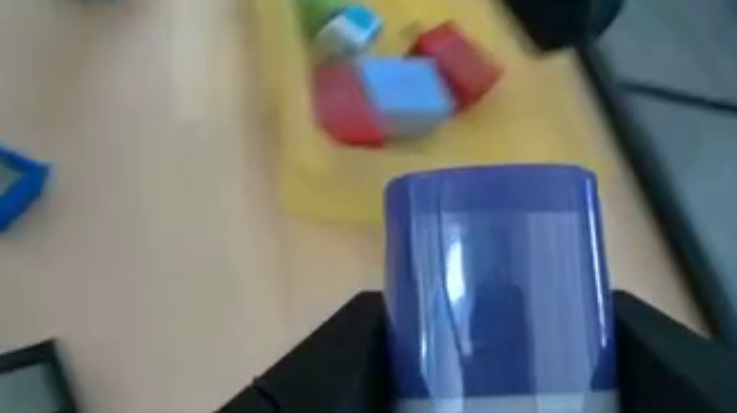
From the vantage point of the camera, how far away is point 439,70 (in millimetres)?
490

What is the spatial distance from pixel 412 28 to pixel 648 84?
2104mm

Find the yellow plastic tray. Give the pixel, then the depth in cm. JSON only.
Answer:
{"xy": [389, 68], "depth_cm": 45.3}

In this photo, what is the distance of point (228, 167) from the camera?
39.9 centimetres

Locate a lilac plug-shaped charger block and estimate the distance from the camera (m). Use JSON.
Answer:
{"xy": [499, 306], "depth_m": 0.085}

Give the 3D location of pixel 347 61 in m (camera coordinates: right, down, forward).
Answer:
(-0.012, -0.092, 0.468)

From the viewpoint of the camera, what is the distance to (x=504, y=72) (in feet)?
1.714

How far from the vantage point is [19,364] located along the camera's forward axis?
0.947 ft

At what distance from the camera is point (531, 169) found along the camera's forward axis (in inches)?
3.47

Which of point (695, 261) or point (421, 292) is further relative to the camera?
point (695, 261)

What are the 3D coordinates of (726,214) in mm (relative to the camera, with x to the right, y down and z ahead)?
(1101, 24, 2147)

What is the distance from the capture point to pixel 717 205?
215.7 cm

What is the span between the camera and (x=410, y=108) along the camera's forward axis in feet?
1.454

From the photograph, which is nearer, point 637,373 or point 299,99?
point 637,373

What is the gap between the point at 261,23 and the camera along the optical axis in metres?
0.461

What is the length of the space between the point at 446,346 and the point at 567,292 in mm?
16

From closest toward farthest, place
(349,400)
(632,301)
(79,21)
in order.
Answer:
(349,400) → (632,301) → (79,21)

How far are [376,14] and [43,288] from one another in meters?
0.313

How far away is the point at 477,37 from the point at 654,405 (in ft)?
1.643
